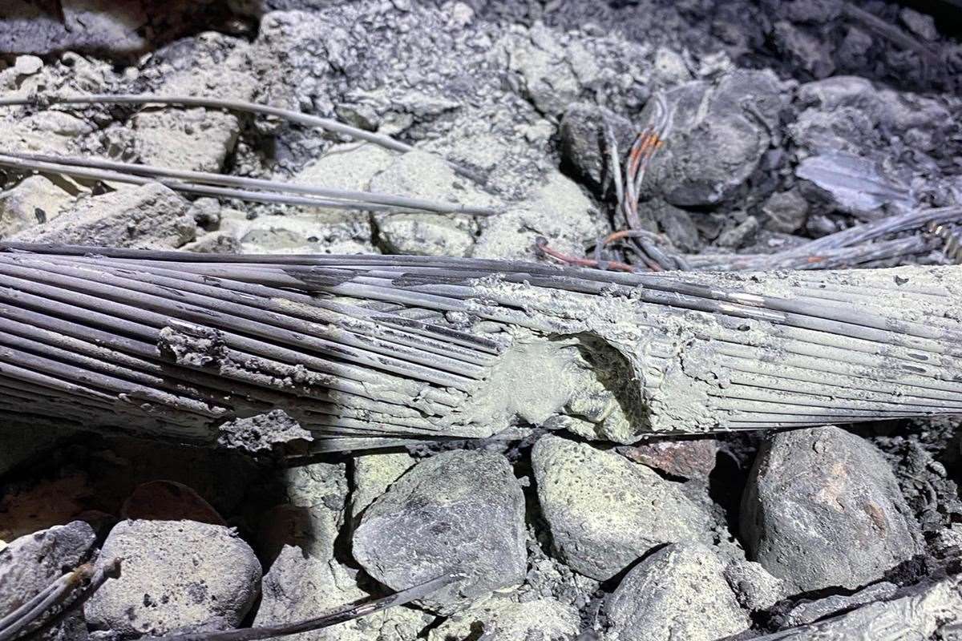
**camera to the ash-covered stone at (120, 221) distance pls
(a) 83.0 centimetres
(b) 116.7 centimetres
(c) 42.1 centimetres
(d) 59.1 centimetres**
(d)

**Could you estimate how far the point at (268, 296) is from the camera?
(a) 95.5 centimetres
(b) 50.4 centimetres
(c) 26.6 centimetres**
(b)

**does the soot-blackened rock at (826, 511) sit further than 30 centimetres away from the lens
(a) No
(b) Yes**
(b)

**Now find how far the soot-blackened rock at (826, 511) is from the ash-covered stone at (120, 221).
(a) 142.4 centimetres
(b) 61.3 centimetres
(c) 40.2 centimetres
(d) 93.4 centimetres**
(c)

